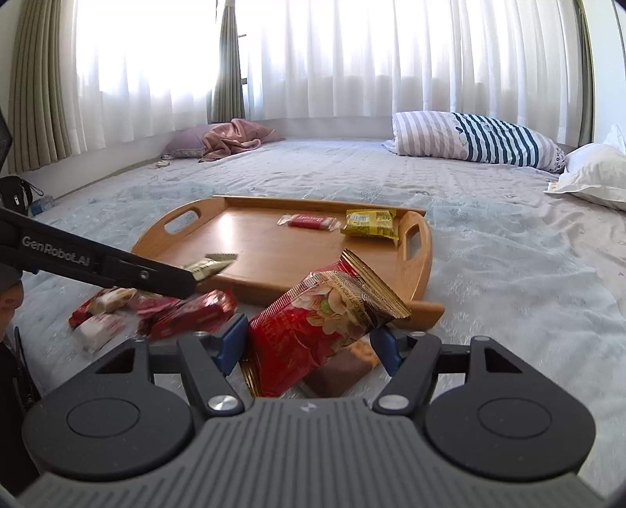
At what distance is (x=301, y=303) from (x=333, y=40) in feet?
6.03

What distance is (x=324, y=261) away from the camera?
0.33 meters

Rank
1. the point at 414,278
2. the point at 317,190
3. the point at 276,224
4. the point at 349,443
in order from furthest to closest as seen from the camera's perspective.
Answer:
the point at 317,190 > the point at 276,224 > the point at 414,278 > the point at 349,443

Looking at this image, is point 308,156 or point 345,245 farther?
point 308,156

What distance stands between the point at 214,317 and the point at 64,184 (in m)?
1.14

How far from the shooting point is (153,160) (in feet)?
4.31

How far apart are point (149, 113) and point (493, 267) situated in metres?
1.52

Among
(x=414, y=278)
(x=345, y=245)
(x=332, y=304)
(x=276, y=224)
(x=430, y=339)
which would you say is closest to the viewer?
(x=430, y=339)

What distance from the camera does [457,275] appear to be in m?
0.29

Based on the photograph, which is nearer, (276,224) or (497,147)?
(276,224)

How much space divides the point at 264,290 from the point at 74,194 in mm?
1059

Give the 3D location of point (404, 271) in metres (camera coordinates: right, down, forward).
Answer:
(0.096, 0.023, 0.288)

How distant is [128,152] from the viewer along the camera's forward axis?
117.2 centimetres

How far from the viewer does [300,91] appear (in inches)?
65.31

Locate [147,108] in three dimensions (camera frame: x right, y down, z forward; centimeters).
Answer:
(-80.5, -69.5, 115.8)

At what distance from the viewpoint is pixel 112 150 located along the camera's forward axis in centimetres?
106.5

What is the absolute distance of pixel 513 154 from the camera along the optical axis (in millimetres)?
1036

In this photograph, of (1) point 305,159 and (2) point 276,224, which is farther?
(1) point 305,159

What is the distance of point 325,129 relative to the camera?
1728 mm

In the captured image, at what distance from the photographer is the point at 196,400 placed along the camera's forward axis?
0.191ft

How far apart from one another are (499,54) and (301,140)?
1.35 metres

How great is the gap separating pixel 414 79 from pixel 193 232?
1577mm

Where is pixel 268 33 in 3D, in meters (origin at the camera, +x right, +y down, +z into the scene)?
(-0.274, -1.403, 1.510)
